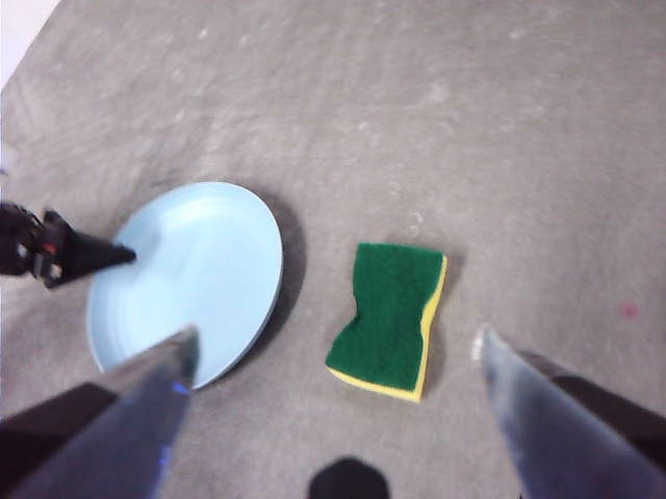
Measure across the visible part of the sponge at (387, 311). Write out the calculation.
Real size ≈ 10.4 cm
Edges: (371, 390), (401, 244)
Apparent size = √((401 - 371)² + (390 - 244)²) = 149 px
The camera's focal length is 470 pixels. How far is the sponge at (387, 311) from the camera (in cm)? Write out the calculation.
Distance = focal length × real size / apparent size = 470 × 10.4 / 149 = 32.8 cm
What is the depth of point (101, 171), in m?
0.580
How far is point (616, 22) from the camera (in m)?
0.392
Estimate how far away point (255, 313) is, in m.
0.390
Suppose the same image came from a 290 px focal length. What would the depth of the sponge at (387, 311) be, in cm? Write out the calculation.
Distance = focal length × real size / apparent size = 290 × 10.4 / 149 = 20.2 cm
